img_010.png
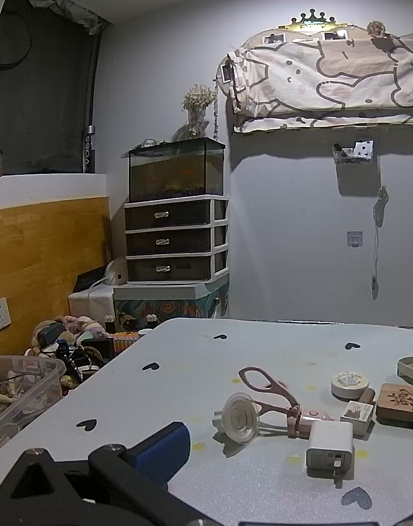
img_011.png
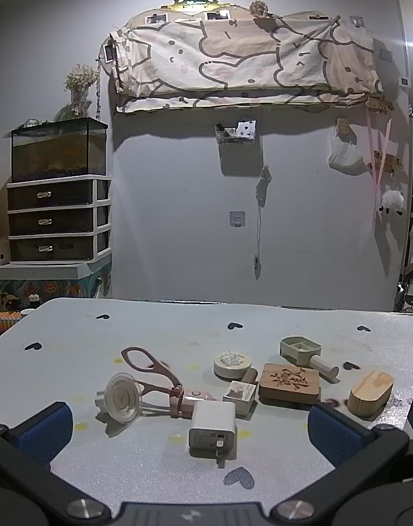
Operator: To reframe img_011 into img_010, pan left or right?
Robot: left
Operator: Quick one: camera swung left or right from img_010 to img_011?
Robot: right
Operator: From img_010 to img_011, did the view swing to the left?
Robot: no
